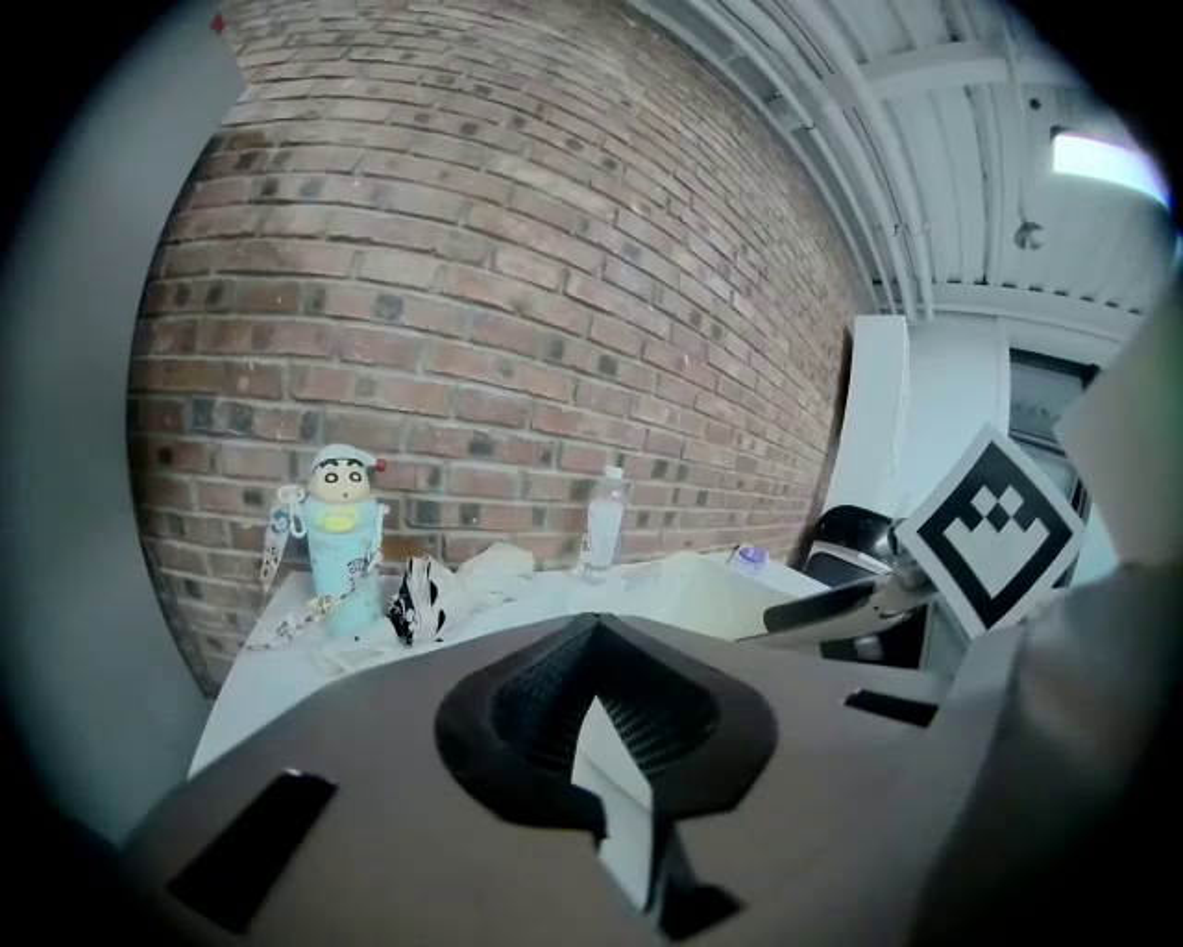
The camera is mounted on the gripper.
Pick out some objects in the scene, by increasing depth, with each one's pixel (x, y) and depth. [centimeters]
- crumpled white plastic bag: [431, 600]; 28.4 cm
- clear plastic bottle: [601, 535]; 49.2 cm

